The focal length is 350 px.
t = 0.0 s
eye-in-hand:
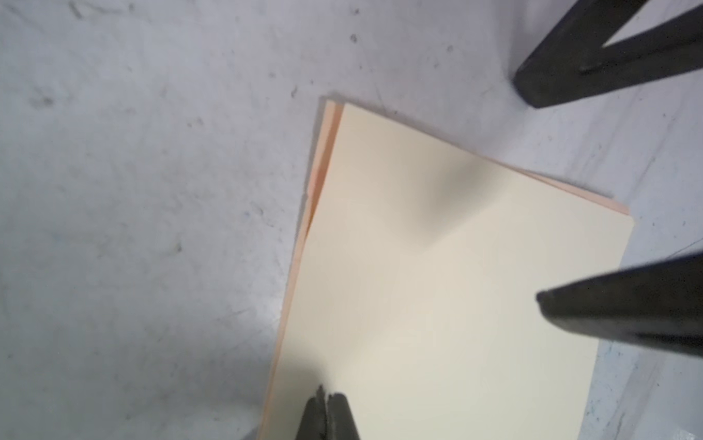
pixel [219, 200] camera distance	6.9 cm
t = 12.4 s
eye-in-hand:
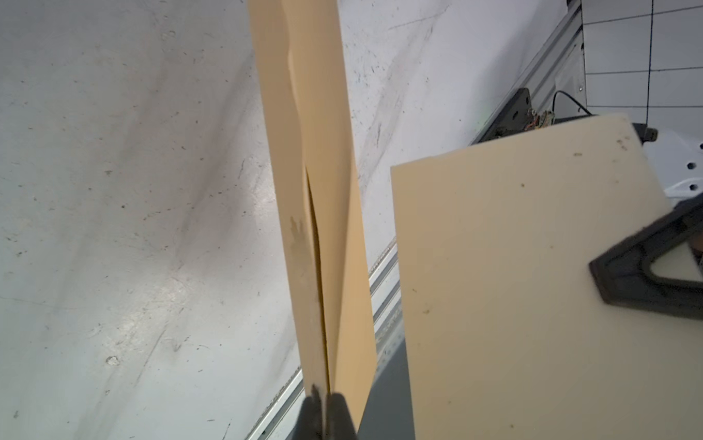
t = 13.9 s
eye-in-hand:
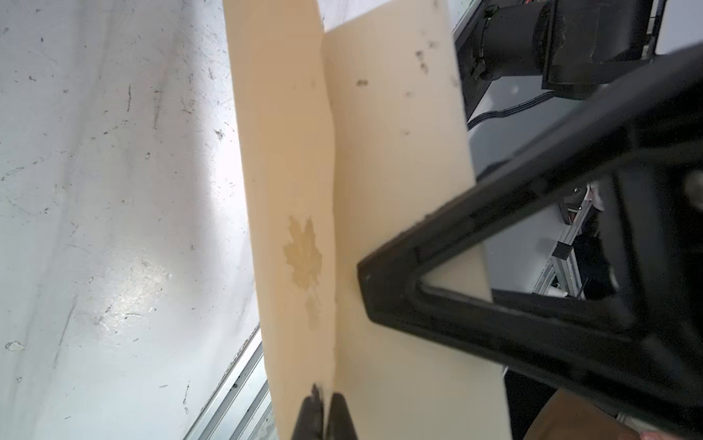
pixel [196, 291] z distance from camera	24.4 cm
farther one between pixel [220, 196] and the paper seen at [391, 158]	Pixel [220, 196]
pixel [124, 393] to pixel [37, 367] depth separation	4.1 cm
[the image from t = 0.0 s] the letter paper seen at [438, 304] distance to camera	10.6 cm
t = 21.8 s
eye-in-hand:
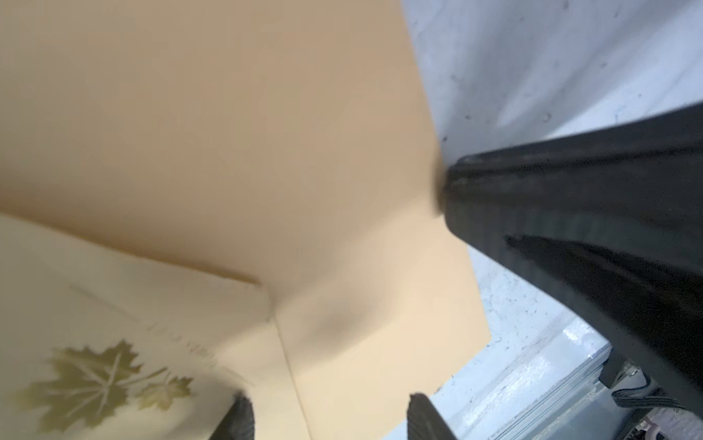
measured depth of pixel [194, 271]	6.6 cm
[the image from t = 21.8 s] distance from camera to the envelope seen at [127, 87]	4.4 cm
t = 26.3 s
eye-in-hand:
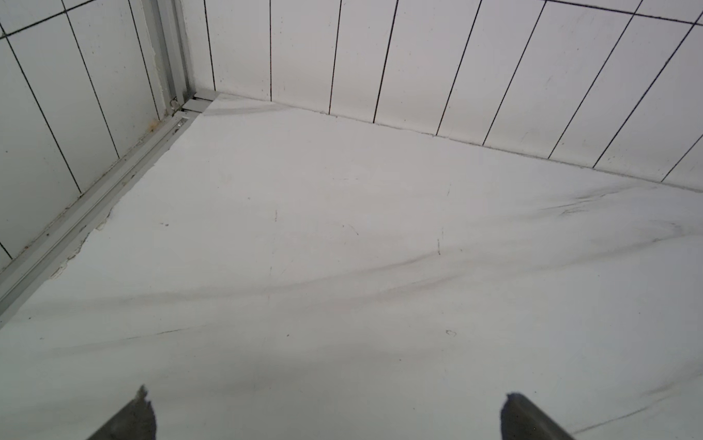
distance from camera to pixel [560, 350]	29.1 cm
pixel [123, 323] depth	23.8 cm
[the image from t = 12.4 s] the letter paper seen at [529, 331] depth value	15.4 cm
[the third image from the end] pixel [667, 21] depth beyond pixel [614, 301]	19.9 cm
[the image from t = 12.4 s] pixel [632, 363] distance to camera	14.2 cm
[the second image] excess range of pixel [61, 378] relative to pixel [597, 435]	5.3 cm
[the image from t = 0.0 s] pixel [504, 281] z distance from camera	11.9 cm
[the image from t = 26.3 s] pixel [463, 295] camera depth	30.8 cm
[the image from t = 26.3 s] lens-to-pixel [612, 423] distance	26.0 cm
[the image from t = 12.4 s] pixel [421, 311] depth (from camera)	16.9 cm
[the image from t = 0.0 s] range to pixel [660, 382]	21.5 cm
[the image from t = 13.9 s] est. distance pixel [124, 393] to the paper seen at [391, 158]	25.0 cm
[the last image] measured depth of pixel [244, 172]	38.7 cm
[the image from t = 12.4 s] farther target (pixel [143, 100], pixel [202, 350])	Pixel [202, 350]
